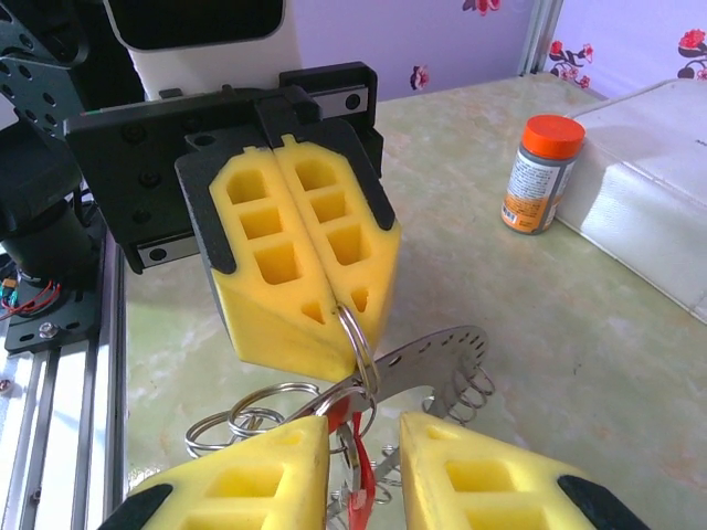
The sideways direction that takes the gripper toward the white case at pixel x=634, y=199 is right.
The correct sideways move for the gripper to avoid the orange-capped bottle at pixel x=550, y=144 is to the left.
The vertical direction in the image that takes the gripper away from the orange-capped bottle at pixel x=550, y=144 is down.
